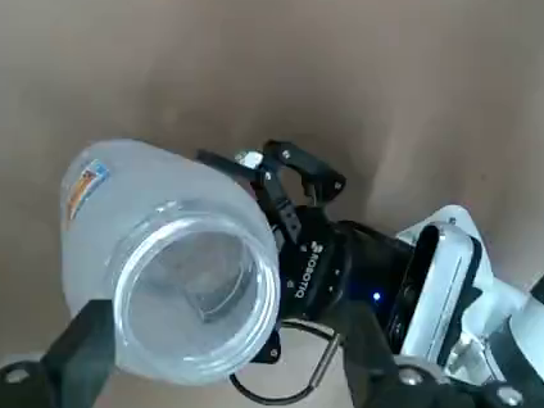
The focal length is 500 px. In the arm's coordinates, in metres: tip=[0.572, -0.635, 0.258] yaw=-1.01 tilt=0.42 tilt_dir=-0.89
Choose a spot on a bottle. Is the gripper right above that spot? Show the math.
Bottle: pixel (166, 238)
Where the gripper would land: (201, 285)
Gap right in the image ≈ -0.016 m
Gap up in the image ≈ 0.022 m
Image right, in the arm's axes = (cos(yaw), sin(yaw)) = (cos(-1.01), sin(-1.01)) = (0.532, -0.847)
Image up, in the arm's axes = (-sin(yaw), cos(yaw)) = (0.847, 0.532)
Move = gap right × image right + gap up × image up = -0.016 × (0.532, -0.847) + 0.022 × (0.847, 0.532) = (0.010, 0.025) m
Goal = tip + move = (0.572, -0.635) + (0.010, 0.025) = (0.582, -0.610) m
Distance to move = √(0.010² + 0.025²) = 0.027 m
Lined up (within 0.02 m)? 0.027 ≥ 0.02, so no
